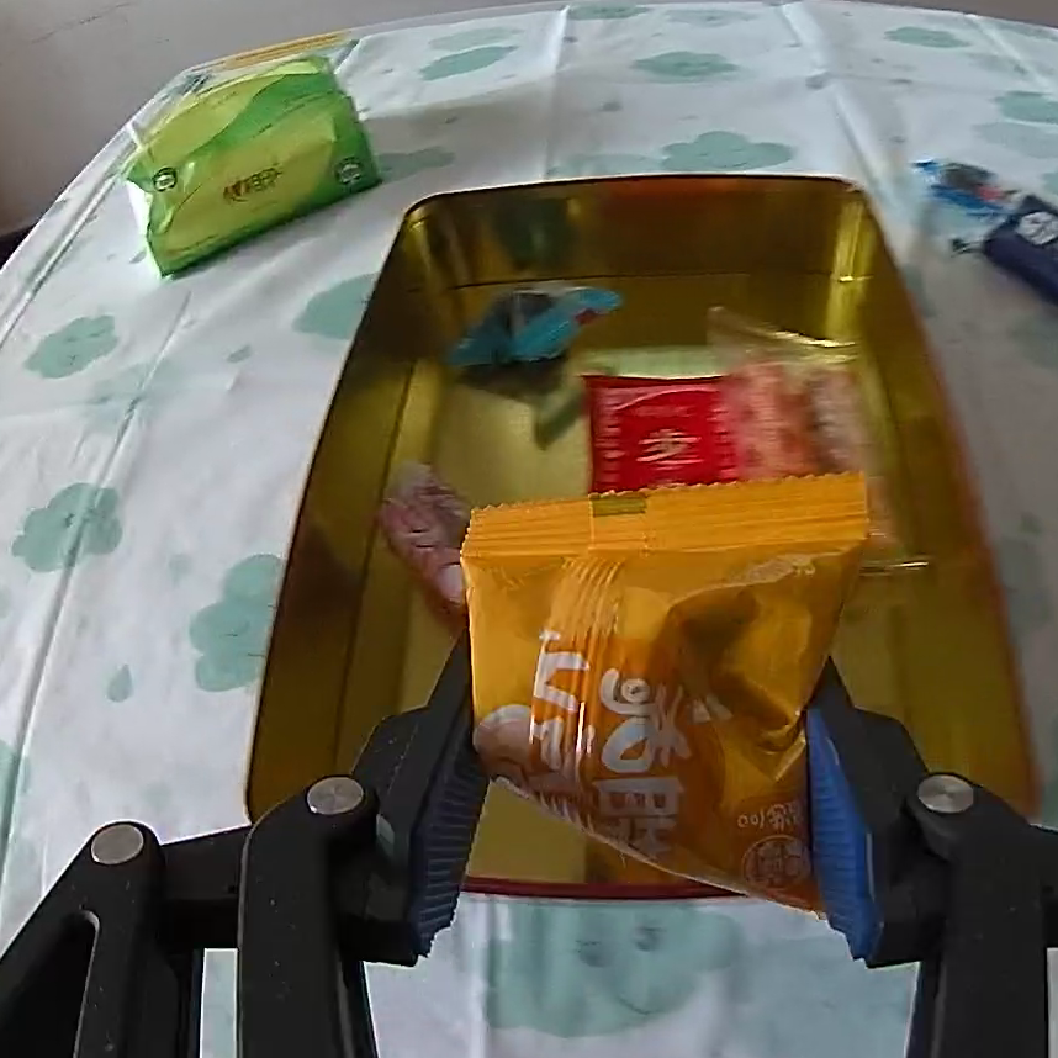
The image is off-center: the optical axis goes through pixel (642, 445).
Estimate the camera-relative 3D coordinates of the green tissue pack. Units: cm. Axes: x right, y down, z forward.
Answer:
-20.3, -15.2, 33.2
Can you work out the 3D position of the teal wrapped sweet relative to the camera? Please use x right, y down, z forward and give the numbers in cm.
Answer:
-3.9, -4.8, 26.2
